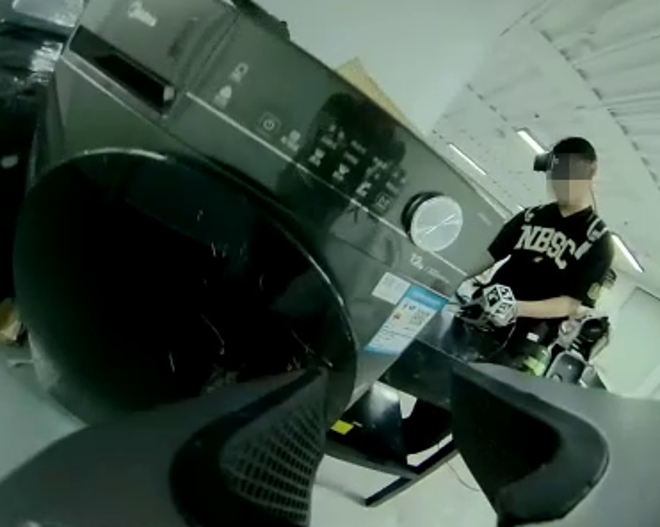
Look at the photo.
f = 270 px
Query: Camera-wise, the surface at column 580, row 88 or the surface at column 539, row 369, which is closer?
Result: The surface at column 539, row 369.
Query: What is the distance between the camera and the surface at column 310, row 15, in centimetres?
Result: 107.4 cm.
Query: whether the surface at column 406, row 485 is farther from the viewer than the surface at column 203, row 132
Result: Yes.
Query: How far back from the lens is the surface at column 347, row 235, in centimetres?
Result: 28.3 cm.
